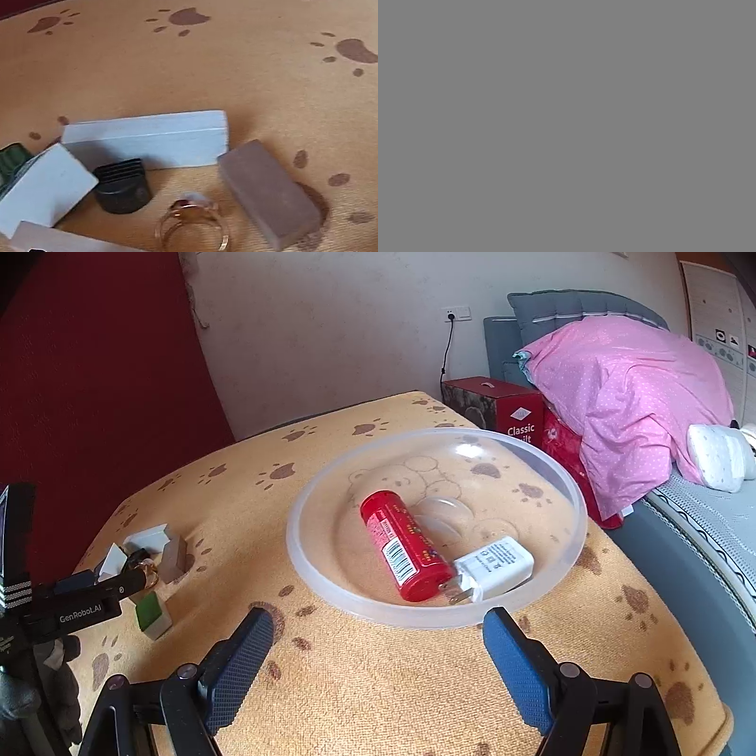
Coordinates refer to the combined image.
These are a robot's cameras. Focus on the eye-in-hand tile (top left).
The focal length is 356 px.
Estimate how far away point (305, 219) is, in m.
0.159
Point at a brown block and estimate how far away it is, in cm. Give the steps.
Pixel: (268, 195)
Edge pixels: (244, 211), (291, 176)
Size in pixels = √((291 − 244)² + (211 − 176)²) = 59 px
Physical size ≈ 3.0 cm
Depth = focal length × physical size ÷ size in pixels = 356 × 3.0 ÷ 59 = 18.1 cm
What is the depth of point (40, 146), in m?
0.230
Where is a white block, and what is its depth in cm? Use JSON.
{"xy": [148, 138], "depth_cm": 18.5}
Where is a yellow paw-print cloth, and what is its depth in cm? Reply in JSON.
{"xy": [248, 51], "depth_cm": 28.5}
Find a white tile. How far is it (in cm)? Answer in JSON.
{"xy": [44, 192], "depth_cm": 16.6}
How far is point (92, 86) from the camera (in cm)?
27.1
